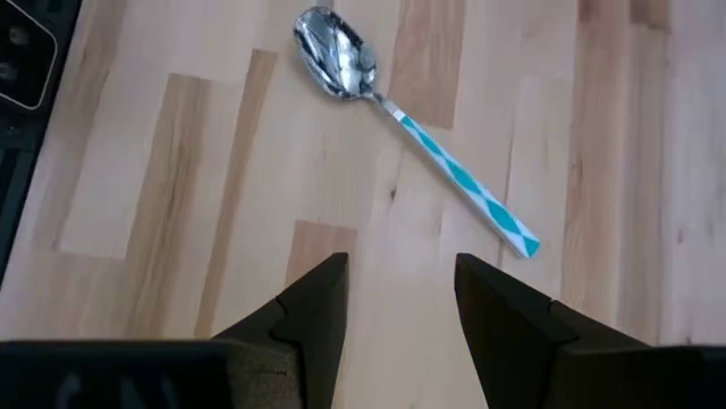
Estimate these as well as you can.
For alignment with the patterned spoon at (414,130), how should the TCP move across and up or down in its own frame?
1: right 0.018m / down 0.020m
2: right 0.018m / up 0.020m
2

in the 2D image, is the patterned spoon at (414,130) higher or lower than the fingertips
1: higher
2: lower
1

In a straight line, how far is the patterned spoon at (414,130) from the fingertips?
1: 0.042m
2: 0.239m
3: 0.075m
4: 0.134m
4

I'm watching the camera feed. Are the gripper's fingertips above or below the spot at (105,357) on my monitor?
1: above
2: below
1

